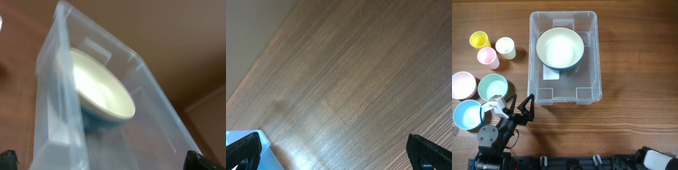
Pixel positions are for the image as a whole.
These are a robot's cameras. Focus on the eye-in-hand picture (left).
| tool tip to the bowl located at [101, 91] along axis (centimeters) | 32.0 |
